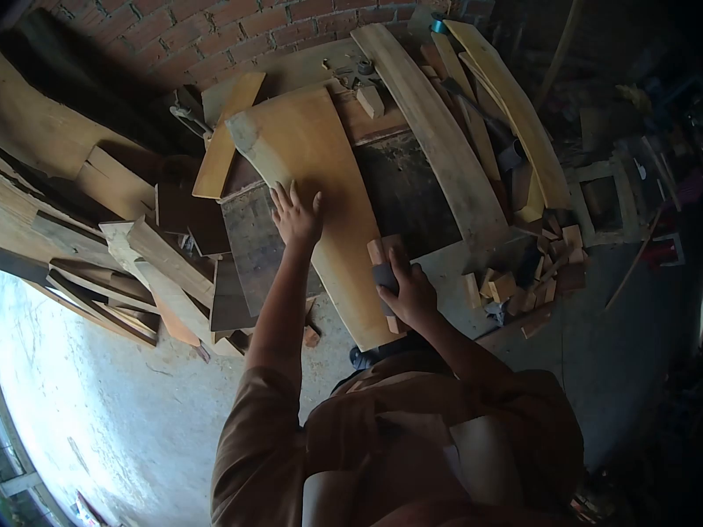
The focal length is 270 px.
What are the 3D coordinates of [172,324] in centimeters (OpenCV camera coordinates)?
(-90.0, 31.2, 112.0)

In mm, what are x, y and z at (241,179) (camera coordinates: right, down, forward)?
(-249, -193, 559)

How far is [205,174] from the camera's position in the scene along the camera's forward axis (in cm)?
54.5

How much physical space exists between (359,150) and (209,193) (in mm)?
360

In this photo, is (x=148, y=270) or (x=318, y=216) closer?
(x=318, y=216)

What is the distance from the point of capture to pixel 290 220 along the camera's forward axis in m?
0.482

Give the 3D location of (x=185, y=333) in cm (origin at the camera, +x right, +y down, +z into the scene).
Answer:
(-83.9, 35.9, 115.8)

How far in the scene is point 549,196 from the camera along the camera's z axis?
0.450 m

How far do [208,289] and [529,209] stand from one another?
40.46 inches

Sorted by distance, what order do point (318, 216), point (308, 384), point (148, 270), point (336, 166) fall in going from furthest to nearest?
point (308, 384), point (148, 270), point (336, 166), point (318, 216)

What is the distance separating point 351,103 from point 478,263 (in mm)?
1055

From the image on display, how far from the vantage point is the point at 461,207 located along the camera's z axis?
502 millimetres

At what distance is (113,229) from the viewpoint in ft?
2.229

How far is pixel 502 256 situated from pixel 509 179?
2.710ft

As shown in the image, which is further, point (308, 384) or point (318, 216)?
point (308, 384)

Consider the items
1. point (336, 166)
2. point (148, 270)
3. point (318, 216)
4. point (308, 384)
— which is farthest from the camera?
point (308, 384)

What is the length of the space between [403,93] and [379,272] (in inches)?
16.28

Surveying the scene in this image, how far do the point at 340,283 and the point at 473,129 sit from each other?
45.7 cm

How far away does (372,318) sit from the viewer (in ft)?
1.735

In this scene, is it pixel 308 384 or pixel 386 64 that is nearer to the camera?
pixel 386 64

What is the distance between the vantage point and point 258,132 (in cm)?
53.7

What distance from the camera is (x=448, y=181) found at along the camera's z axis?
0.505 metres

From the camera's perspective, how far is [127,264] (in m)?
0.838
